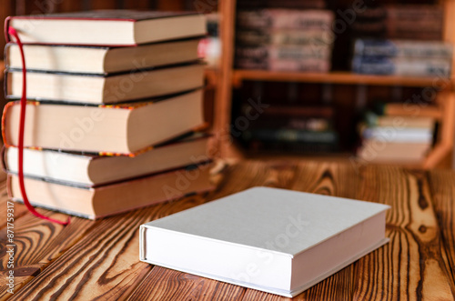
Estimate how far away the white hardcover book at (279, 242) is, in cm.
61.4
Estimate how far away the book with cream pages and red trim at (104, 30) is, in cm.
80.7
